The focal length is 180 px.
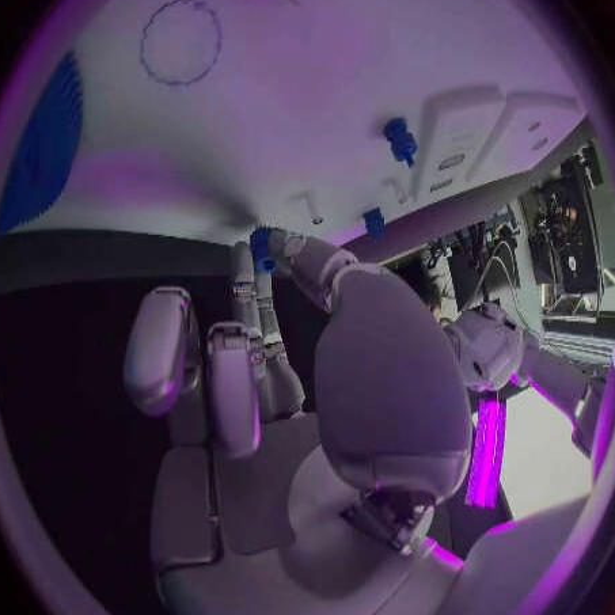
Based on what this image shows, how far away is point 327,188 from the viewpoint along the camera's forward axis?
128mm

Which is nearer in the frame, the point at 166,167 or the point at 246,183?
the point at 166,167

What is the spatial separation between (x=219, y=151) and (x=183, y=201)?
35mm

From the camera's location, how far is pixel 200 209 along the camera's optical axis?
97 mm

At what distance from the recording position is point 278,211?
0.451 ft

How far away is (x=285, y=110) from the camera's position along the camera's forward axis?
0.06 metres

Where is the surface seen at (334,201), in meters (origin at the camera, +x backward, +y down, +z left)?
(-0.150, -0.074, -0.024)

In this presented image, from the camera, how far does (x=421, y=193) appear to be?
6.12 inches

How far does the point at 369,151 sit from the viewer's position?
0.323ft

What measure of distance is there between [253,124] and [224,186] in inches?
1.49

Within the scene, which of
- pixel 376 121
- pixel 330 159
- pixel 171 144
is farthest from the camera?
pixel 330 159

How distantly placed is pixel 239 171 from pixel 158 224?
59mm

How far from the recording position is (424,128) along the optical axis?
79 mm

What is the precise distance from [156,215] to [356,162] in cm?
12.9

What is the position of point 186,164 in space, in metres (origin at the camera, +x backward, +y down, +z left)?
(-0.065, -0.054, 0.056)

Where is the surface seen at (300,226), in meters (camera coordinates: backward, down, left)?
(-0.174, -0.064, 0.007)

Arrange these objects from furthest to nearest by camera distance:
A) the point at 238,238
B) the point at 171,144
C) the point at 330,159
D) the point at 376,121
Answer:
the point at 238,238
the point at 330,159
the point at 376,121
the point at 171,144

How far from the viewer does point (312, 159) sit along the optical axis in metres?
0.10

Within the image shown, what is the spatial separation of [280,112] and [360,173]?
0.08 meters

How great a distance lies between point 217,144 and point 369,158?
9.5cm

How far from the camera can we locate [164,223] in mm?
90

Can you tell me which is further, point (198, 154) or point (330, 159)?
point (330, 159)

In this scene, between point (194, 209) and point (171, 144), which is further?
point (194, 209)
